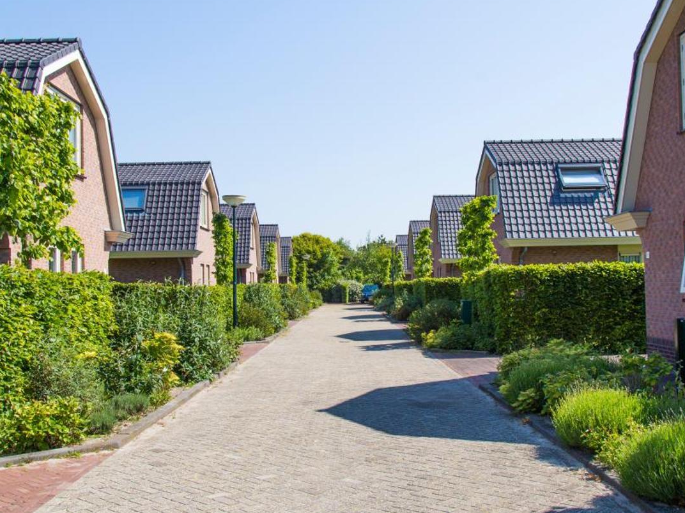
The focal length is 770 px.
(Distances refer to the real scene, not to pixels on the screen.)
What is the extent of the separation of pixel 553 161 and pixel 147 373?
20685mm

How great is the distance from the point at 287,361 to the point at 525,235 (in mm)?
10857

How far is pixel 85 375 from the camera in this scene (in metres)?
9.50

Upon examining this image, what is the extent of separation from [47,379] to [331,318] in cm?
3280

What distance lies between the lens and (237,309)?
85.8 ft

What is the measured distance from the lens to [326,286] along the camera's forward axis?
74.0 meters

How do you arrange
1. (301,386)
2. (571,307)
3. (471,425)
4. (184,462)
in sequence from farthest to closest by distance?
(571,307)
(301,386)
(471,425)
(184,462)

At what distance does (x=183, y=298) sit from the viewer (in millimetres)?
16543

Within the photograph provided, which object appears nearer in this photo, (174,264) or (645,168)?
(645,168)

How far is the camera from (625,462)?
6273mm

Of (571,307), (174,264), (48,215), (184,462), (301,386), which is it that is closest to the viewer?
(184,462)

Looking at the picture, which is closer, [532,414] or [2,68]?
[532,414]

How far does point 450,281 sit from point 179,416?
18648mm

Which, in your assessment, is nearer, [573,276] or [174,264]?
[573,276]

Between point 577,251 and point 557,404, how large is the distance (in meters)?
17.5

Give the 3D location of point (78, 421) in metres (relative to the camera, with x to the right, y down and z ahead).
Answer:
(-2.93, 1.83, 8.61)

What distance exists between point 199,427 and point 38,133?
497cm

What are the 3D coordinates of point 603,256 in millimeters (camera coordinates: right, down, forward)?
(8623, -8, 25438)

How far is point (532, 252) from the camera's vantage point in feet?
86.7

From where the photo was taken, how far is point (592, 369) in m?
10.2

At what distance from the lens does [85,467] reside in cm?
781

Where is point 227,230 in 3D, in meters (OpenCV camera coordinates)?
(-4.65, -1.07, 31.49)

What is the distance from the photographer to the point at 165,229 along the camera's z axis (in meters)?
29.0
